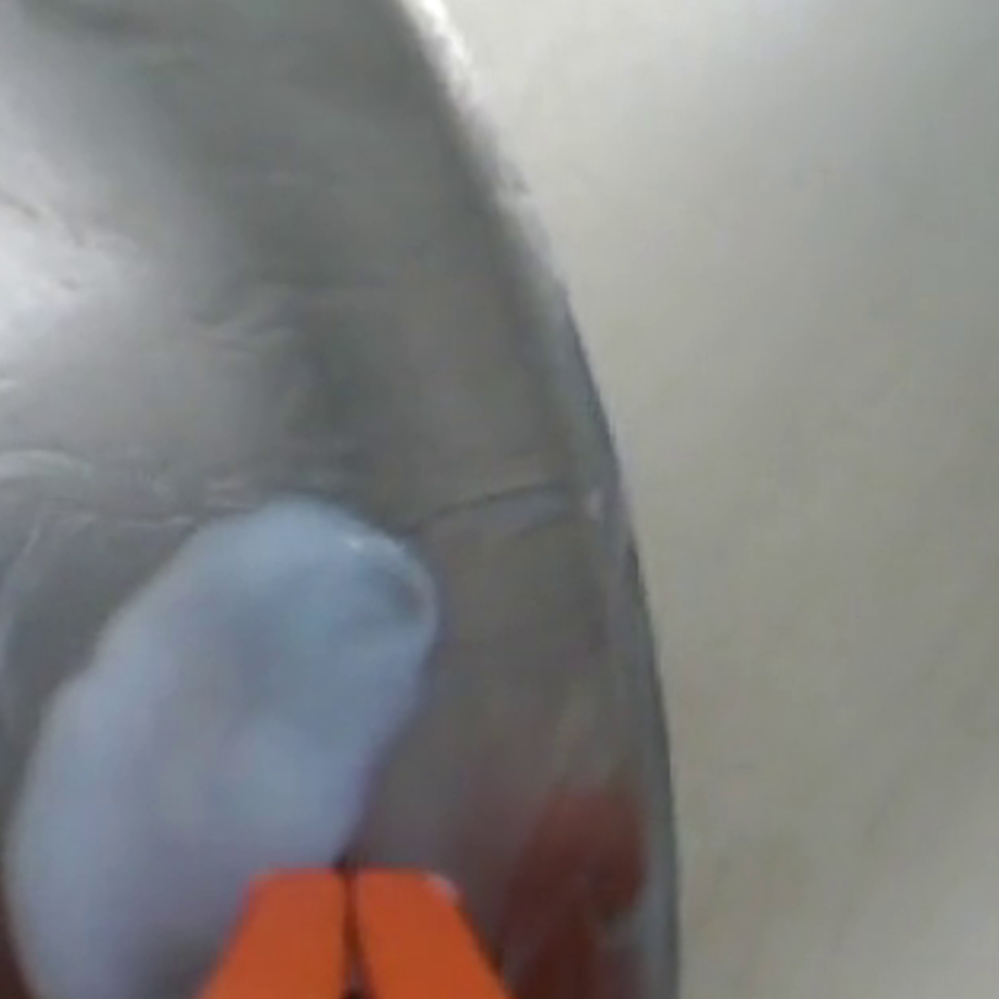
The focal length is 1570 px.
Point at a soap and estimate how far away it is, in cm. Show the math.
Location: (205, 761)
Edge pixels: (20, 958), (402, 546)
Size in pixels = sqrt((402 - 20)^2 + (958 - 546)^2) = 562 px
True size: about 4.4 cm
Depth = focal length * true size / size in pixels = 1570 * 4.4 / 562 = 12.3 cm
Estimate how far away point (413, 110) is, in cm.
12.1
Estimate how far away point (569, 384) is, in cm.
12.5
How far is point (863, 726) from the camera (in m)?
0.15
